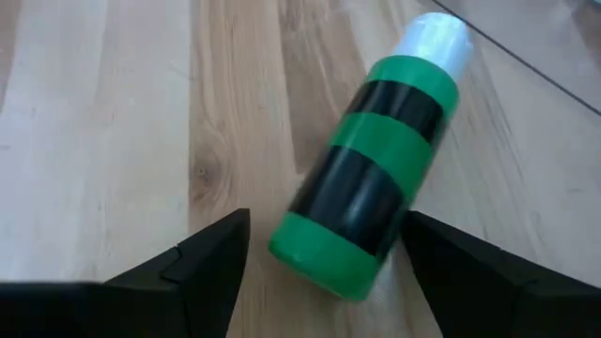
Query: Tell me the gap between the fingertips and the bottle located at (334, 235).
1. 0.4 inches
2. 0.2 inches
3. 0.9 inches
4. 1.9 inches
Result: 3.
